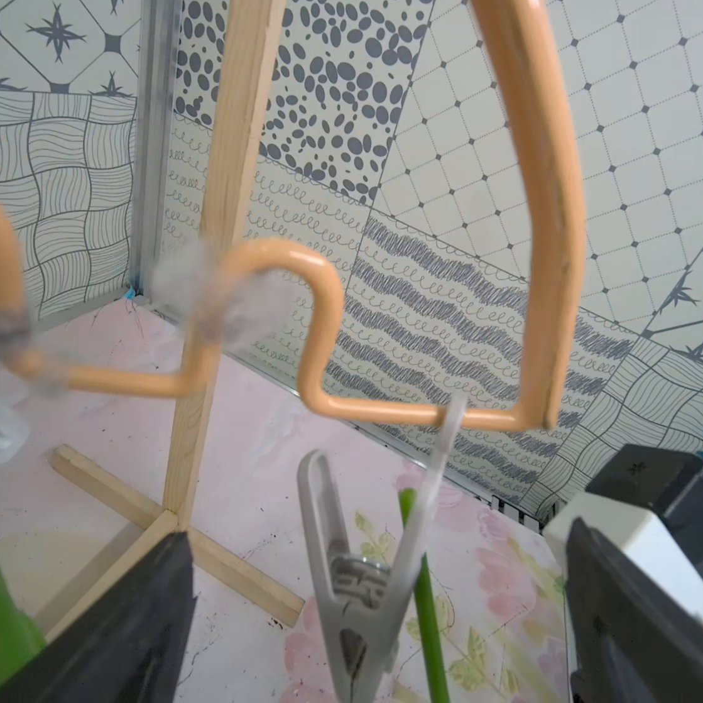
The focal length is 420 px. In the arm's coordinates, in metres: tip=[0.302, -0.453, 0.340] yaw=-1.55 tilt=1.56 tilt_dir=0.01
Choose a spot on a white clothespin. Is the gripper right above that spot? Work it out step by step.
White clothespin: at (367, 646)
Where the gripper would land: (364, 599)
Gap right in the image ≈ 0.003 m
Gap up in the image ≈ -0.006 m
Image right, in the arm's axes = (cos(yaw), sin(yaw)) = (cos(-1.55), sin(-1.55)) = (0.021, -1.000)
Image up, in the arm's axes = (-sin(yaw), cos(yaw)) = (1.000, 0.021)
Move = gap right * image right + gap up * image up = 0.003 * (0.021, -1.000) + (-0.006) * (1.000, 0.021) = (-0.006, -0.003) m
Goal = tip + move = (0.302, -0.453) + (-0.006, -0.003) = (0.296, -0.456) m
Distance to move = sqrt((-0.006)^2 + (-0.003)^2) = 0.007 m
Lined up (within 0.02 m)? 0.007 < 0.02, so yes
